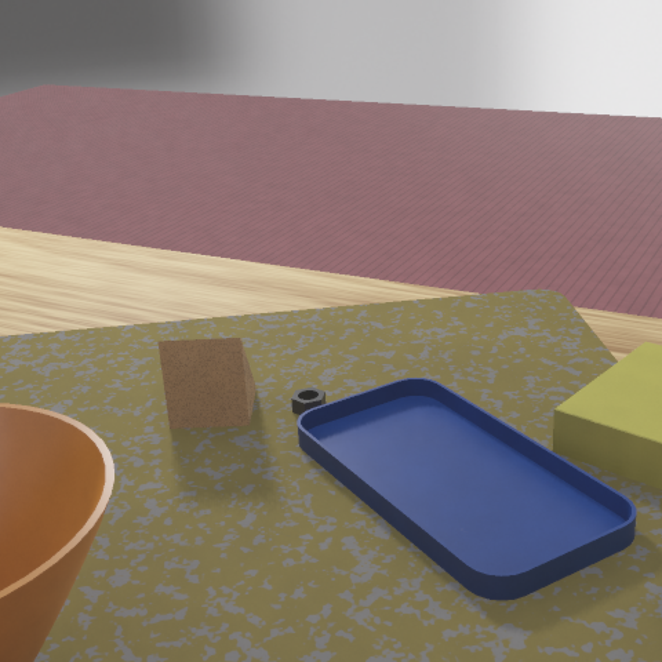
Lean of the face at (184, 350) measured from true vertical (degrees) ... 0°
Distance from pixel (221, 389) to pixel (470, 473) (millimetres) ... 134 mm
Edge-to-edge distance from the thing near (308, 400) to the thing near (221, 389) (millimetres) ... 21 mm
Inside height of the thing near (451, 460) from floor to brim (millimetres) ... 10 mm
